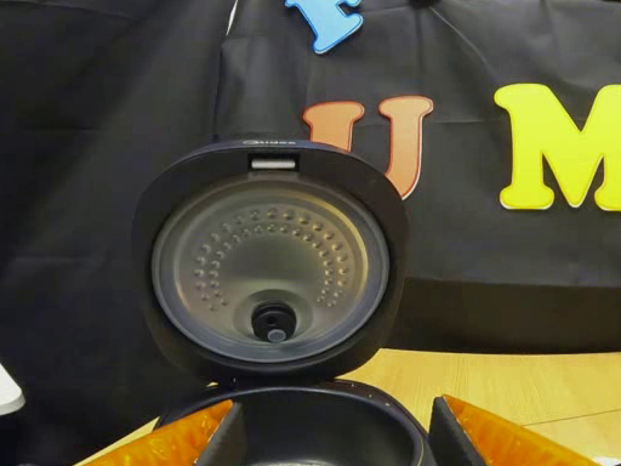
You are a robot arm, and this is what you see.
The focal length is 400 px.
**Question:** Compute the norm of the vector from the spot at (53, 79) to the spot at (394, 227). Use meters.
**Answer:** 0.892 meters

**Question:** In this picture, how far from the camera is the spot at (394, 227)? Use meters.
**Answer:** 0.277 meters

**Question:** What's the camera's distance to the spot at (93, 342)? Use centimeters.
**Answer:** 82.9 centimeters

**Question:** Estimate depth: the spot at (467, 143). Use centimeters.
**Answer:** 71.2 centimeters

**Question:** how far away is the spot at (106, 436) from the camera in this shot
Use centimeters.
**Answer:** 82.7 centimeters

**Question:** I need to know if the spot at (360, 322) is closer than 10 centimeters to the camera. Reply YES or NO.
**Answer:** NO

